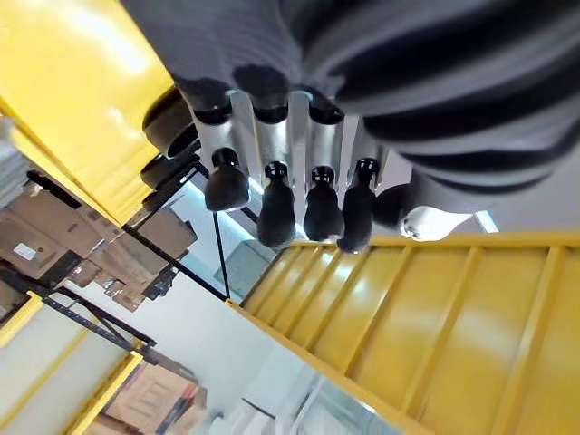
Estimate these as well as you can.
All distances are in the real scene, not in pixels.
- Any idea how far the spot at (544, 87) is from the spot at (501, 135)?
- The Euclidean distance from the spot at (544, 87) to the spot at (501, 135) measures 0.4 inches.
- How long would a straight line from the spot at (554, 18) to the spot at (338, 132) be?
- Taking depth into account, the spot at (554, 18) and the spot at (338, 132) are 2.9 inches apart.
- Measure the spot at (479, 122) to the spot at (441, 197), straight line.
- The straight-line distance between the spot at (479, 122) and the spot at (441, 197) is 1.2 inches.
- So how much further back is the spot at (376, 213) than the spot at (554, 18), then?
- The difference in camera distance, the spot at (376, 213) minus the spot at (554, 18), is 2.7 inches.
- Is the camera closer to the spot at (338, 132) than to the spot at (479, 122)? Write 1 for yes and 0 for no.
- 0
